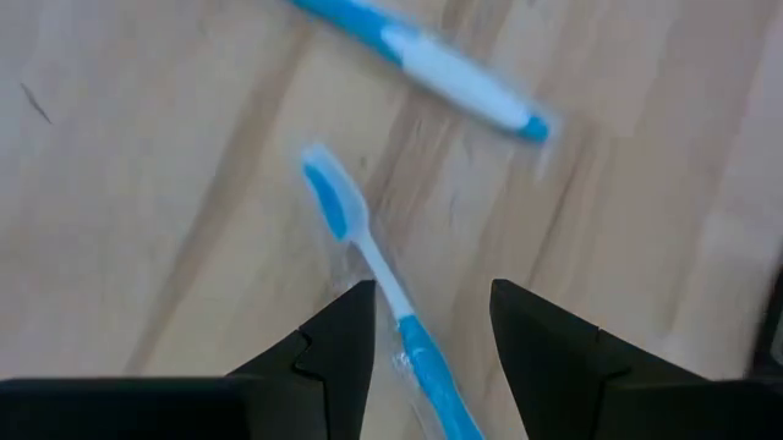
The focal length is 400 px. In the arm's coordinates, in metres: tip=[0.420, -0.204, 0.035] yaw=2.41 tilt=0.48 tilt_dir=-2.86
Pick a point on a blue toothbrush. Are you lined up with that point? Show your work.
Blue toothbrush: at (373, 262)
Where the gripper would land: (397, 281)
Offset right in the picture ≈ -0.010 m
Offset up in the picture ≈ 0.008 m
Picture right, in the arm's axes = (cos(yaw), sin(yaw)) = (cos(2.41), sin(2.41)) = (-0.744, 0.668)
Picture up, in the arm's axes = (-sin(yaw), cos(yaw)) = (-0.668, -0.744)
Move = offset right × picture right + offset up × picture up = -0.010 × (-0.744, 0.668) + 0.008 × (-0.668, -0.744) = (0.002, -0.013) m
New position = tip + move = (0.420, -0.204) + (0.002, -0.013) = (0.422, -0.217) m
Length of the move = √(0.002² + (-0.013)²) = 0.013 m
Lined up (within 0.02 m)? 0.013 < 0.02, so yes
